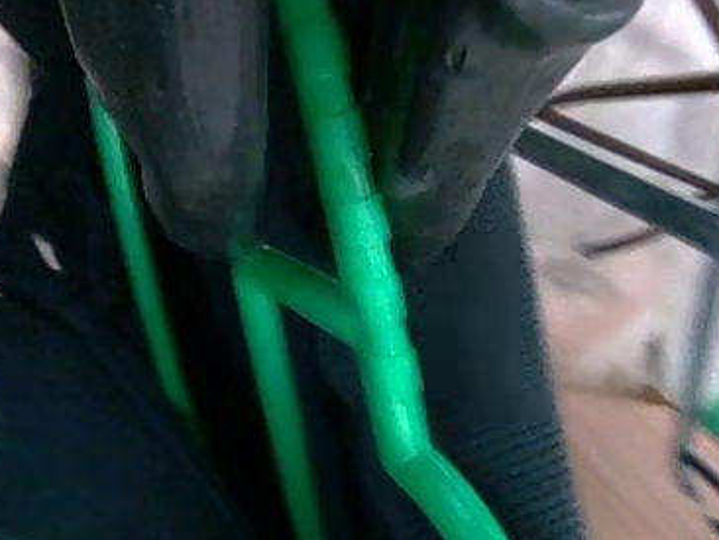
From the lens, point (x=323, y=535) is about 108 mm away.
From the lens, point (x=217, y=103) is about 65 mm away.
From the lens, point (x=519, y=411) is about 93 mm away.
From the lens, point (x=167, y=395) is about 129 mm away.
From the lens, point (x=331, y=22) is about 73 mm away.
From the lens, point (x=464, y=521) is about 81 mm away.
